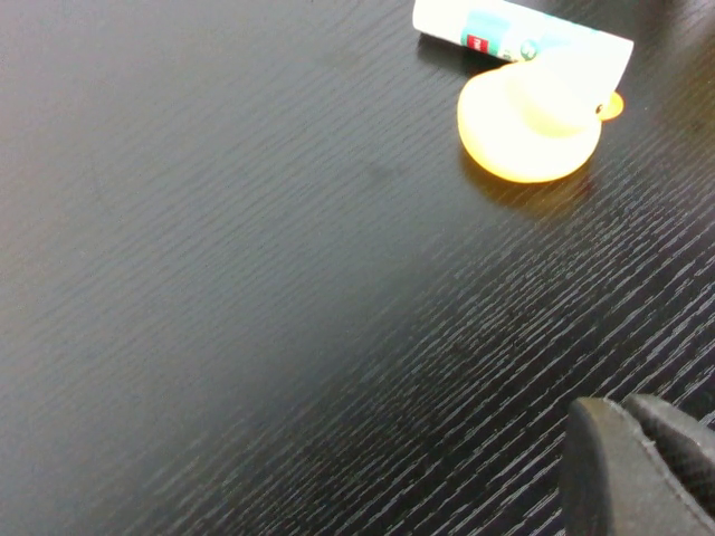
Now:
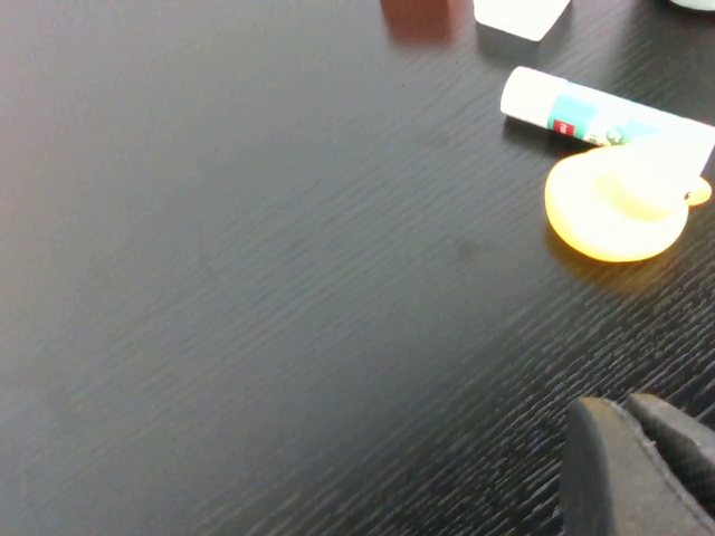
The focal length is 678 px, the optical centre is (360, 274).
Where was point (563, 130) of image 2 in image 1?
[477, 45]
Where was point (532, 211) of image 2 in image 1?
[446, 132]
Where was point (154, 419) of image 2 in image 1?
[50, 363]
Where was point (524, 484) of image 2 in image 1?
[436, 409]
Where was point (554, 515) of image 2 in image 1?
[466, 439]
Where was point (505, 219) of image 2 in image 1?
[419, 142]
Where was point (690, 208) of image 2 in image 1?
[603, 122]
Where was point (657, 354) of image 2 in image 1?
[568, 275]
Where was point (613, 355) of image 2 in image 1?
[525, 278]
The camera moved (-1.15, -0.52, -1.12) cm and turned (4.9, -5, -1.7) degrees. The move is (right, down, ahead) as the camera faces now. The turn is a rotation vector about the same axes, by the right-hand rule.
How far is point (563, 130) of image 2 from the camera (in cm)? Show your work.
Match in image 1: (477, 45)
Lens distortion: small
Without the rotation = (477, 45) rotated by (-4.9, 5, 1.7) degrees = (541, 109)
Disparity in x = 541 - 563 = -22 px
Pixels from centre = 541 - 360 = 181 px
Depth = (focal length × move right - pixels from centre × move ahead) / disparity = (678 × (-1.15) - 181 × (-1.12)) / (-22) = (-779.7 - (-202.72)) / (-22) = -576.98 / (-22) = 26.2 cm
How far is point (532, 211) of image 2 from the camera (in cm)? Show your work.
Match in image 1: (446, 132)
Lens distortion: small
Without the rotation = (446, 132) rotated by (-4.9, 5, 1.7) degrees = (509, 193)
Disparity in x = 509 - 532 = -23 px
Pixels from centre = 509 - 360 = 149 px
Depth = (focal length × move right - pixels from centre × move ahead) / disparity = (678 × (-1.15) - 149 × (-1.12)) / (-23) = (-779.7 - (-166.88)) / (-23) = -612.82 / (-23) = 26.6 cm
